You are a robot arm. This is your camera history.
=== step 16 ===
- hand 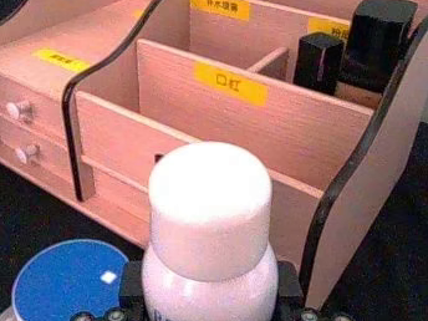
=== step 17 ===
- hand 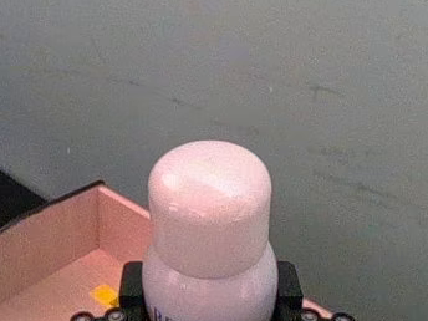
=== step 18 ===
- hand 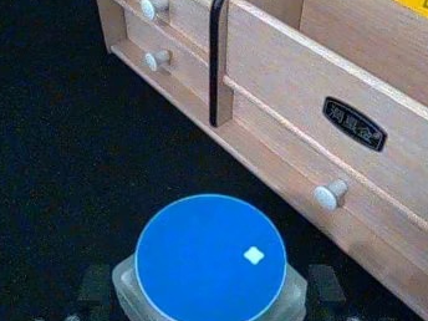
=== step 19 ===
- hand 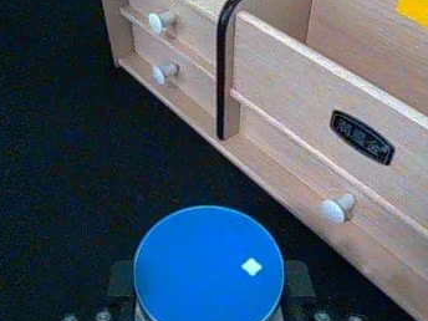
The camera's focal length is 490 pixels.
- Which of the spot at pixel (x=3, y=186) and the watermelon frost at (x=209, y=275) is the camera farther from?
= spot at pixel (x=3, y=186)
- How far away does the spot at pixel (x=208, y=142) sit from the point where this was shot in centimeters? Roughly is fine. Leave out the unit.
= 29
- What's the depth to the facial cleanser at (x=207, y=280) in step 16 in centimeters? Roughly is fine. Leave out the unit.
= 13
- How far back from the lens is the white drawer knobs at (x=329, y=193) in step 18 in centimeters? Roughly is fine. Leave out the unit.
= 23
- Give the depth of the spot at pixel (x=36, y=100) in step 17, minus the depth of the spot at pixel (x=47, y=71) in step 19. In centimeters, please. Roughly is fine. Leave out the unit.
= 19
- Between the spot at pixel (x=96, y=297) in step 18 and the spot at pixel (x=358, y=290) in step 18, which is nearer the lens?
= spot at pixel (x=96, y=297) in step 18
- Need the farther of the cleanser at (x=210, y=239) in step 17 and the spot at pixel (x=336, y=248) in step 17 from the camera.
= spot at pixel (x=336, y=248) in step 17
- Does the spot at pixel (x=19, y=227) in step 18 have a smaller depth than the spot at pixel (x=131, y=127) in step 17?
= Yes
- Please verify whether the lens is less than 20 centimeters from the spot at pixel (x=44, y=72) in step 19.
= No
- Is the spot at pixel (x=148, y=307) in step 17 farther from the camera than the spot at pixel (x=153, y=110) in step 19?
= No
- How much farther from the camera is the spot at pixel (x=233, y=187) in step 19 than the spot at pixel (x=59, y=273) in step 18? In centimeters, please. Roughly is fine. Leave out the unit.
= 4
